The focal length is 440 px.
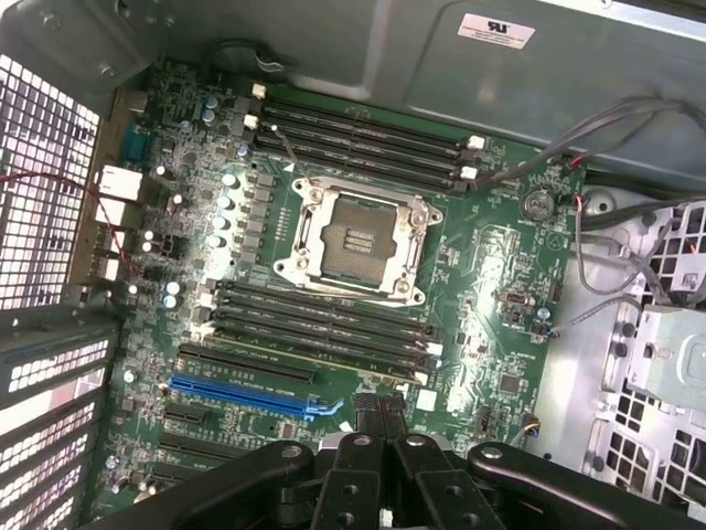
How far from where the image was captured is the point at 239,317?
0.28 meters

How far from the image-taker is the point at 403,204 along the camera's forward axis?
0.29 meters

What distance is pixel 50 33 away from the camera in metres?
0.18

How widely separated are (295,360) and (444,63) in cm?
19.9

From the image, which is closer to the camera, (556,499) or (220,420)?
(556,499)

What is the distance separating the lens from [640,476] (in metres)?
0.28

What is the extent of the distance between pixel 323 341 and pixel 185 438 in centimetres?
11.2

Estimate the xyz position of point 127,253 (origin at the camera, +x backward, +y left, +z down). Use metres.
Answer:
(-0.279, 0.145, -0.011)

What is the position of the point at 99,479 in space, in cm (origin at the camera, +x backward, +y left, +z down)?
(-28.6, 16.8, 13.9)

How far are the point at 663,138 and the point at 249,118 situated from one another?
0.24 meters

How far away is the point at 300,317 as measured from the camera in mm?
286

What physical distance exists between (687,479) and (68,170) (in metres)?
0.39

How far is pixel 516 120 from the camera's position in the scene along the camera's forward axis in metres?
0.27

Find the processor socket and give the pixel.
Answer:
(353, 239)

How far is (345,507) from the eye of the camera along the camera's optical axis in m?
0.08

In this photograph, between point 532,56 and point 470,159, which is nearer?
point 532,56

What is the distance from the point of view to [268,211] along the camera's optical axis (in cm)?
28.8

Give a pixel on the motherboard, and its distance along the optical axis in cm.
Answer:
(496, 276), 29.5 cm
